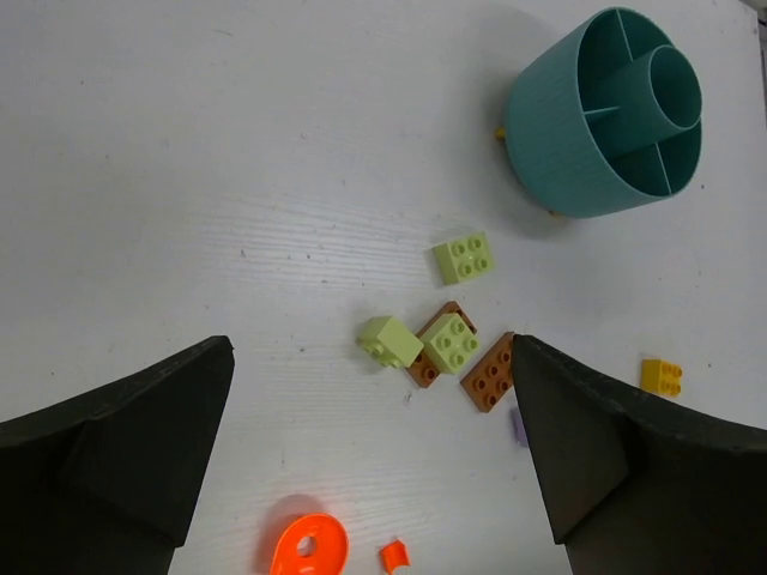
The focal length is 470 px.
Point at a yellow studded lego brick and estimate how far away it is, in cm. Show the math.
Location: (662, 376)
Endpoints: (641, 375), (680, 380)
Size in the image = sqrt((680 - 641)^2 + (380 - 375)^2) = 39 px
True size ≈ 3.8 cm
Distance = focal length * true size / size in the image = 470 * 3.8 / 39 = 45.8 cm
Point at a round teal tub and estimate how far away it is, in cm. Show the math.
Location: (603, 122)
Endpoints: (551, 49), (662, 198)
Size in the image = sqrt((662 - 551)^2 + (198 - 49)^2) = 186 px
True size ≈ 14.3 cm
Distance = focal length * true size / size in the image = 470 * 14.3 / 186 = 36.1 cm
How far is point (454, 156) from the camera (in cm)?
38.5
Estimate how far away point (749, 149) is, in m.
0.602
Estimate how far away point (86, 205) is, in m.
0.264
